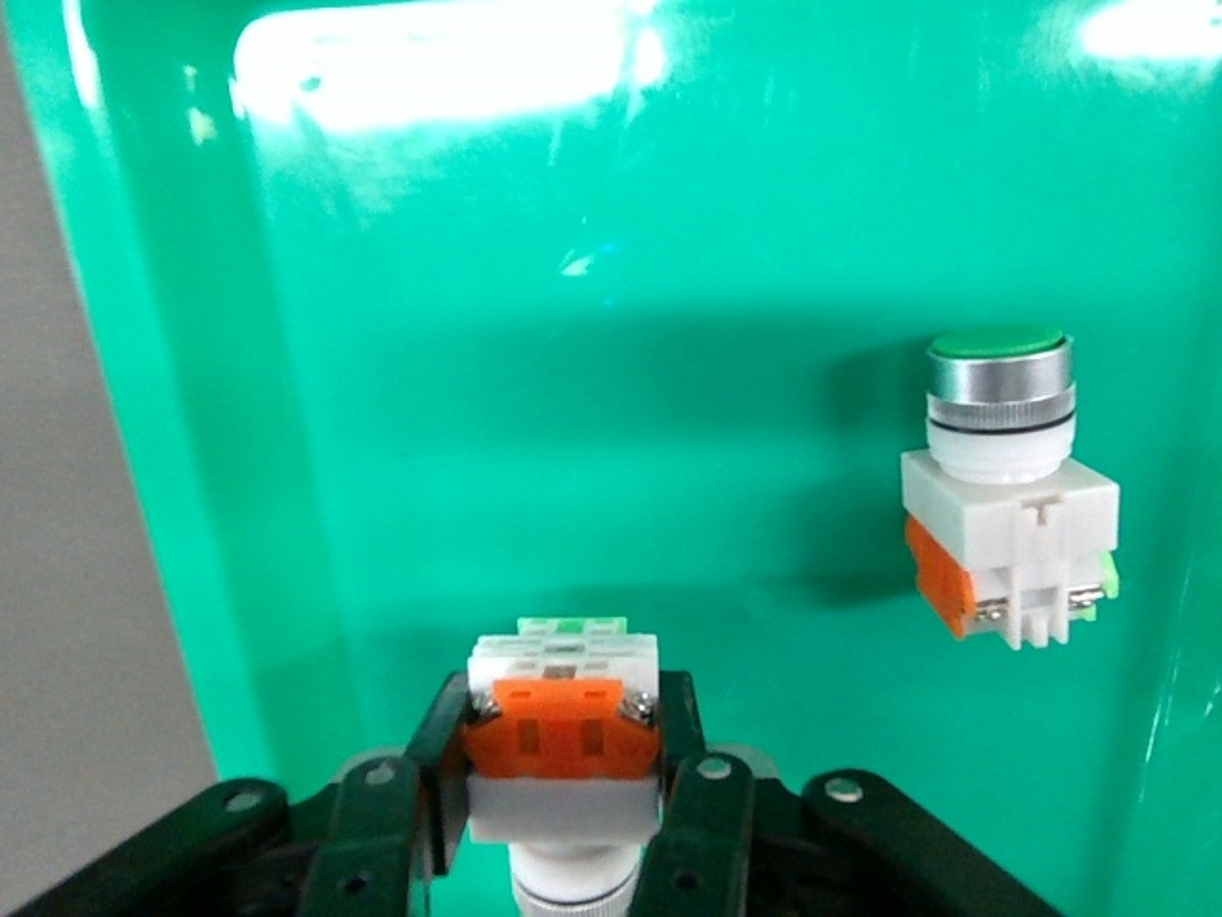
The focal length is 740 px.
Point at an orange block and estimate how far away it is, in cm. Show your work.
Position in the image: (558, 730)
Edge pixels: (466, 728), (655, 728)
Span in pixels = 655 - 466 = 189 px
Physical span ~ 3.6 cm
Depth = focal length * physical span / span in pixels = 740 * 3.6 / 189 = 14.1 cm
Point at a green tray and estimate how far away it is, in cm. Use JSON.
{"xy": [503, 310], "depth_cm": 16.7}
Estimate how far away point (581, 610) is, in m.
0.191
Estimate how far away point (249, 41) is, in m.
0.149
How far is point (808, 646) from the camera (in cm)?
19.4
